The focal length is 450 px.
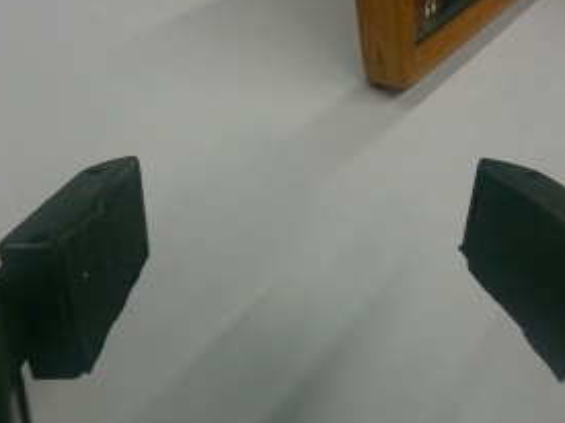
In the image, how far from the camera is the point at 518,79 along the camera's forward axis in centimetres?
22.7

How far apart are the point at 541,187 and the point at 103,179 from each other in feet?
0.29

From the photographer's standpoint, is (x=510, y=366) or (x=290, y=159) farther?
(x=290, y=159)

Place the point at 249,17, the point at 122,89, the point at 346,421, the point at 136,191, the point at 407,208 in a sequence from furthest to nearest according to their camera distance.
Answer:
the point at 249,17, the point at 122,89, the point at 407,208, the point at 346,421, the point at 136,191

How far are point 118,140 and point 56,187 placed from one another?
0.098 ft

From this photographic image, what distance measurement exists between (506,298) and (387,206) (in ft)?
0.26

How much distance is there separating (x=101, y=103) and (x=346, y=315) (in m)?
0.13

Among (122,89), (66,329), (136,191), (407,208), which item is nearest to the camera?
(66,329)

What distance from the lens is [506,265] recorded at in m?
0.09

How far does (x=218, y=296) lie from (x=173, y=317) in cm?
1.5

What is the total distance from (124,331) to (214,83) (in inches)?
4.62

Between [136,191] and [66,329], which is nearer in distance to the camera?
[66,329]

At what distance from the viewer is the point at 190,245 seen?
149mm

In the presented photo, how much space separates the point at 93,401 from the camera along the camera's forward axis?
0.12 m

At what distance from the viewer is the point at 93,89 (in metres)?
0.19

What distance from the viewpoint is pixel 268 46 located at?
0.22 metres

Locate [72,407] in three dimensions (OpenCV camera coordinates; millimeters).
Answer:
(-55, 51, 116)

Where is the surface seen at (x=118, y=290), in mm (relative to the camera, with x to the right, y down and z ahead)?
(-34, 16, 92)

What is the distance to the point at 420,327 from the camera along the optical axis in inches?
5.52

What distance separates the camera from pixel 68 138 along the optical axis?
0.562 feet

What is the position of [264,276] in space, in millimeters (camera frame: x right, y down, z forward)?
(-6, 21, 146)

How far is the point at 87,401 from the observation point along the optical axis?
0.384ft
